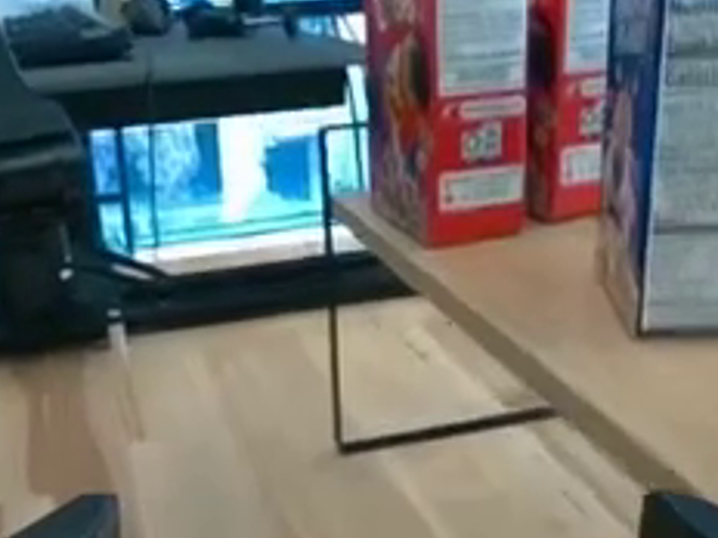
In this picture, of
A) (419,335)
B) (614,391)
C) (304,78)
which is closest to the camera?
(614,391)

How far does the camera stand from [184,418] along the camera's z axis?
60.7cm

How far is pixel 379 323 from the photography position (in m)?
0.751

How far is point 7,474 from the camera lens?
1.785 ft

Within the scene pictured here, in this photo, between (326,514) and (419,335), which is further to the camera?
(419,335)

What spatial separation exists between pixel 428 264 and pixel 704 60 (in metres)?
0.143

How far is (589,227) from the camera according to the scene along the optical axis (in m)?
0.428

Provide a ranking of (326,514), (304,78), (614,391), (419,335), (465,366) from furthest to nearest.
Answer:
(304,78) → (419,335) → (465,366) → (326,514) → (614,391)

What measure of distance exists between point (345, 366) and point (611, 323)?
358 mm

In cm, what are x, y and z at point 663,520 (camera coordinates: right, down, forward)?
(3.0, 2.5, 10.0)

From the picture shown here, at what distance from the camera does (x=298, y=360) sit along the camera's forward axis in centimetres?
68.6

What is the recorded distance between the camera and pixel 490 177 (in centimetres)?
41.1

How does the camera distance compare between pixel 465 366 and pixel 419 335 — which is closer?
pixel 465 366

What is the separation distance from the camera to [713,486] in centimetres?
23.1

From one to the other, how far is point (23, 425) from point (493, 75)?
37.3 centimetres

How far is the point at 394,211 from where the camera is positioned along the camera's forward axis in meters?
0.446

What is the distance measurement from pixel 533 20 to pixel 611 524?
23.6cm

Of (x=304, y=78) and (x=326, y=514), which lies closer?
(x=326, y=514)

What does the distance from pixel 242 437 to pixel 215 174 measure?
9.014ft

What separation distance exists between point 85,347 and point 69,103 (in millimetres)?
438

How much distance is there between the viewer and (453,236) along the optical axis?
414mm

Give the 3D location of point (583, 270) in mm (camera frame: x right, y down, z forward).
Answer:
(82, 1, 377)

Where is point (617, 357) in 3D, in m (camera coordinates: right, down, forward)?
(0.076, 0.027, 0.302)
